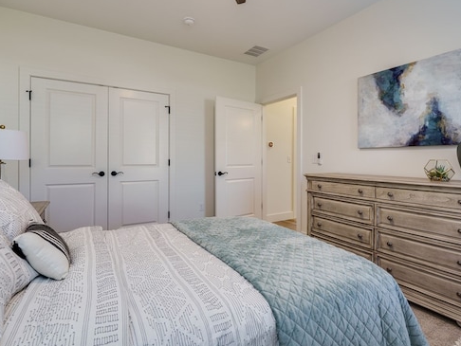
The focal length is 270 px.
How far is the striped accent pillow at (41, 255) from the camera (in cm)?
106.6
